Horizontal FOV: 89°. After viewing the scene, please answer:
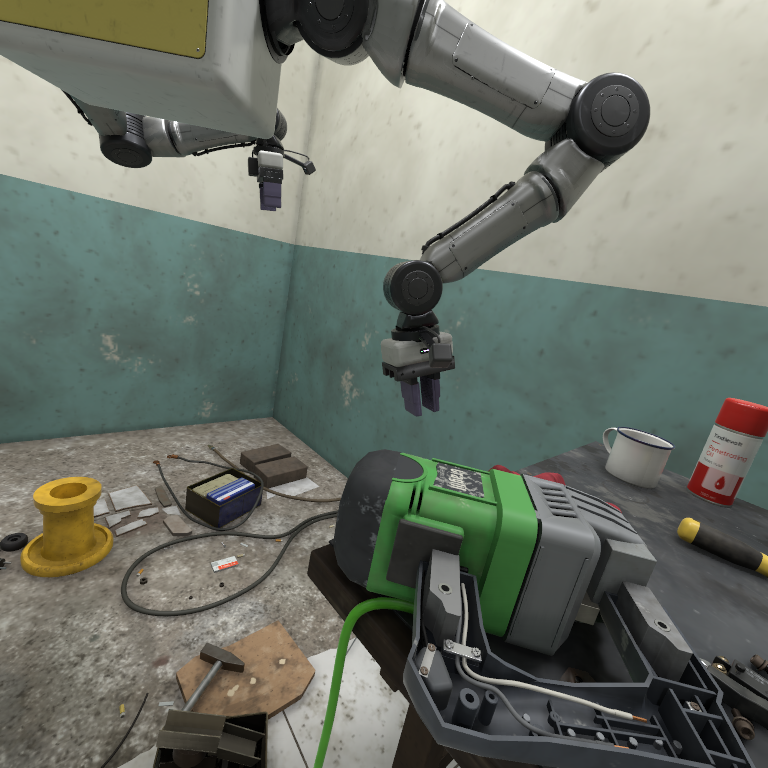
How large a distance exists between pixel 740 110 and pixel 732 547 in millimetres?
881

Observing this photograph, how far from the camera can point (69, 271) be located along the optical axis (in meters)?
1.510

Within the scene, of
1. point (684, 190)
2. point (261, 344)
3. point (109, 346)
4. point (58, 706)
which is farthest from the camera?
point (261, 344)

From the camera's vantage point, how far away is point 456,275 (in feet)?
1.719

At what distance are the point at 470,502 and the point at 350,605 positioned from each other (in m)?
0.135

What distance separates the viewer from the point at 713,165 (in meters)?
0.828

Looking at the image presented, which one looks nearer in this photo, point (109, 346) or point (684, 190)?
point (684, 190)

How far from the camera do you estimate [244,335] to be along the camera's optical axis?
6.746ft

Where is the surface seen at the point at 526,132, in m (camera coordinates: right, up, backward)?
(0.198, 0.349, -0.536)

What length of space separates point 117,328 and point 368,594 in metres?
1.812

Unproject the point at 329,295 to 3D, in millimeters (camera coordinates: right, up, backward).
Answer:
(-262, 426, -1862)

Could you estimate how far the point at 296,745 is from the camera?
0.762 metres

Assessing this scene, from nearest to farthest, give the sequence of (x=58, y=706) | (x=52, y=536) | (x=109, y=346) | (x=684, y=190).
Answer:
(x=58, y=706), (x=684, y=190), (x=52, y=536), (x=109, y=346)

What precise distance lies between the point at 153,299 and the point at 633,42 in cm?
186.6

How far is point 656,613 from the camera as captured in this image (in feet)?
0.862

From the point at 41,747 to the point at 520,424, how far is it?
124.2 cm

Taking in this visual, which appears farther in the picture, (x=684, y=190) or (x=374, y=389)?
(x=374, y=389)

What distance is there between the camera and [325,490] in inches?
65.60

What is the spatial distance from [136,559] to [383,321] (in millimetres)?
1148

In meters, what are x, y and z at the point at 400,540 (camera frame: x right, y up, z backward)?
(0.012, -0.116, -0.286)

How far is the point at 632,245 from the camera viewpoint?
94.1 centimetres

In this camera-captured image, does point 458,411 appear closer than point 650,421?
No

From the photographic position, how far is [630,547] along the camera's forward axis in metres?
0.293
